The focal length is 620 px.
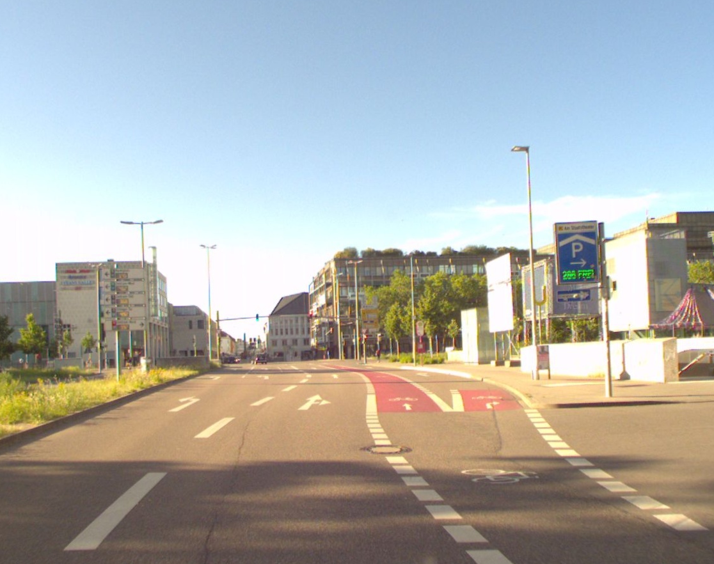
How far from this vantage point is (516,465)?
8.03 meters

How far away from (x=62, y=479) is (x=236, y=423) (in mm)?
5420

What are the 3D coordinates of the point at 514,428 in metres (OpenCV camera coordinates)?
(2.74, 2.59, 11.24)

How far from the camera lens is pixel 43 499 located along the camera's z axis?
5.98 m

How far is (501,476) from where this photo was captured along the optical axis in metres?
7.33

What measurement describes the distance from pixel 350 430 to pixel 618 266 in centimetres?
7405

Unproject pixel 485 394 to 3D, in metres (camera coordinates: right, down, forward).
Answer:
(3.58, 3.23, 18.07)

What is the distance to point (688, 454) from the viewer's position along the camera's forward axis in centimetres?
848

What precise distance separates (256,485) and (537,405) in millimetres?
9424

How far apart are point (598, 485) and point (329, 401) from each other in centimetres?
1064

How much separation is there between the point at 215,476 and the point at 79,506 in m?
1.77

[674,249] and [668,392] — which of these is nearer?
[668,392]

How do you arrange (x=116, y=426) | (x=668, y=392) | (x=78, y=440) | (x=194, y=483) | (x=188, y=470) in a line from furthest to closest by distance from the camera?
(x=668, y=392), (x=116, y=426), (x=78, y=440), (x=188, y=470), (x=194, y=483)

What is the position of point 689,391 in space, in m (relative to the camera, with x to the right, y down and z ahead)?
(8.15, 2.74, 16.23)

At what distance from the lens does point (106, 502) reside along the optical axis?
5.86 m

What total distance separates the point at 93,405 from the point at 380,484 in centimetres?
1065

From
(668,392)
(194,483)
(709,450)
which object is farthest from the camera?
(668,392)

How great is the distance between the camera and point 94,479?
22.6 feet

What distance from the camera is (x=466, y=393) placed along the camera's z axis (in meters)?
19.0

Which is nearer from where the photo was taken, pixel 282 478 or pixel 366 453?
pixel 282 478

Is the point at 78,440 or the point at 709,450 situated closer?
the point at 709,450

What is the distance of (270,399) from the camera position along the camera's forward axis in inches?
694

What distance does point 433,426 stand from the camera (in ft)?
38.2
